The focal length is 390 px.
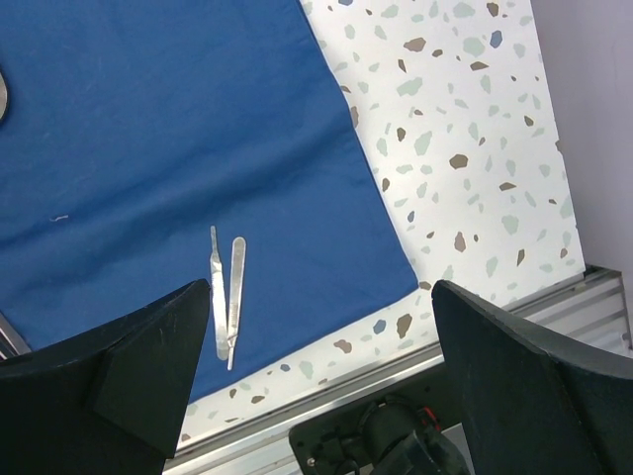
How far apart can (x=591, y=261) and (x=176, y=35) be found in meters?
0.491

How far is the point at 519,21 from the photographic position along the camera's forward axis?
14.30 inches

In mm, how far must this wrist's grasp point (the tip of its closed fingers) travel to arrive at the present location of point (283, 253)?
211

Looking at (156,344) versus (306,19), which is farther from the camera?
(306,19)

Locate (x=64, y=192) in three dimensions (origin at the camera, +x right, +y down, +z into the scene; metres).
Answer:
(-0.213, -0.042, 0.316)

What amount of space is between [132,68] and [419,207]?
0.278 metres

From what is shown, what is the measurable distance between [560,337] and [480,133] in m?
0.329

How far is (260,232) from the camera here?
1.150 ft

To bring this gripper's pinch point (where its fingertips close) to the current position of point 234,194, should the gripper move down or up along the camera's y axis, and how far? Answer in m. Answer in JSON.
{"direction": "up", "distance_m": 0.059}

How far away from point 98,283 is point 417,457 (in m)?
0.295

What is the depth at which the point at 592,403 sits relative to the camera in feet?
0.200

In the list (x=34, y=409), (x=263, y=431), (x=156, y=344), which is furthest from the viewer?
(x=263, y=431)

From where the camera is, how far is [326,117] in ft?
1.044

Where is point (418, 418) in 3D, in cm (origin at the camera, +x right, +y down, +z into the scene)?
(9.9, 18.2, 40.4)

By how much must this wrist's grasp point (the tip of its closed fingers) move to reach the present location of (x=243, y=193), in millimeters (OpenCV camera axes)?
(-67, -61, 182)

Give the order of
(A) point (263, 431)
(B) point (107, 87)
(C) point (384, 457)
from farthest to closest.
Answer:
(A) point (263, 431)
(C) point (384, 457)
(B) point (107, 87)

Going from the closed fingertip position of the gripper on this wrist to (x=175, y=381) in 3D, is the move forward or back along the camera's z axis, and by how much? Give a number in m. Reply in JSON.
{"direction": "back", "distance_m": 0.034}

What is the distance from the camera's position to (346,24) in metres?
0.338

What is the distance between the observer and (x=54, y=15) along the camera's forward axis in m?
0.295

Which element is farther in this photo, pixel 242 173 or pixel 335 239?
pixel 335 239

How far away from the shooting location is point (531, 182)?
394mm

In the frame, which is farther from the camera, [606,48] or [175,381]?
[606,48]

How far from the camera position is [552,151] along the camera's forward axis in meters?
0.392

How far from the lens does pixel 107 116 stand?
312mm

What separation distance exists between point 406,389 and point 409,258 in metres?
0.137

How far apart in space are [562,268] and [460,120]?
7.82 inches

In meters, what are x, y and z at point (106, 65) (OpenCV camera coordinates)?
(-0.174, -0.142, 0.306)
